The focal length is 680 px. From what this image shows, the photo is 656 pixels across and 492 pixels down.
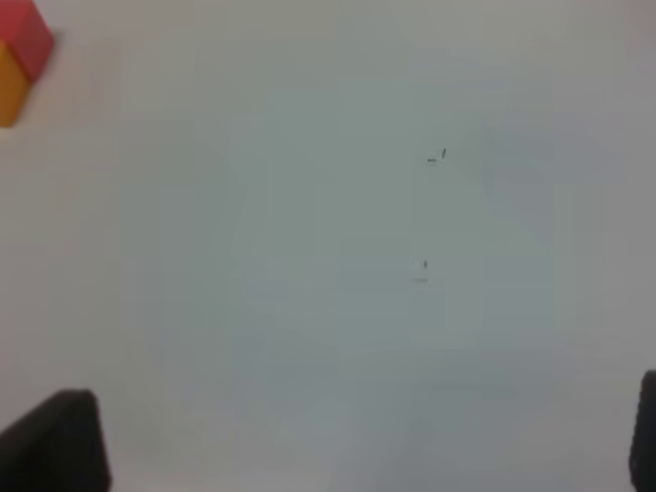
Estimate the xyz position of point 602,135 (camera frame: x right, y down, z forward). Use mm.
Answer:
(178, -71, 443)

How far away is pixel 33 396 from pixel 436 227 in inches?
9.60

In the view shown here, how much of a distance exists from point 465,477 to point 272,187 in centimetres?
20.6

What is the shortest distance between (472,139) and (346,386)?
0.613 feet

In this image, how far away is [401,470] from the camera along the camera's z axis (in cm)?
34.3

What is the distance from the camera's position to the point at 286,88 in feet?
1.565

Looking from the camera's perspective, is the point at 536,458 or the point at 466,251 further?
the point at 466,251

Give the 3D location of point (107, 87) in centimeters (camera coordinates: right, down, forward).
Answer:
(-15.4, -11.1, 48.4)

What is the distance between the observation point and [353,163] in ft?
1.448

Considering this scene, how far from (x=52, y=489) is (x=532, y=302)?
12.75 inches

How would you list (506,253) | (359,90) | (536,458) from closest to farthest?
(536,458), (506,253), (359,90)

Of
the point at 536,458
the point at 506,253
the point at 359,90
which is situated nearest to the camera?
the point at 536,458

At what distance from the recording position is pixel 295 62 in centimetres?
48.9

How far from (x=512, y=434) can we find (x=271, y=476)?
0.403 ft

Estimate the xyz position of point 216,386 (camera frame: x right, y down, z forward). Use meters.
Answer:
(-0.059, 0.075, 0.369)

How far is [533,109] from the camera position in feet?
1.500

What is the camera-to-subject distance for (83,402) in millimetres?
112

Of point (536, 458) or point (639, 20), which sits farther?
point (639, 20)

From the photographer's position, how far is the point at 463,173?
433 millimetres

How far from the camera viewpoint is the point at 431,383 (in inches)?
14.32

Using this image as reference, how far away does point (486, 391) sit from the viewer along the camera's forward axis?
361mm

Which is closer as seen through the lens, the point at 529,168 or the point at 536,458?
the point at 536,458

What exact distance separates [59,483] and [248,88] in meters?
0.403
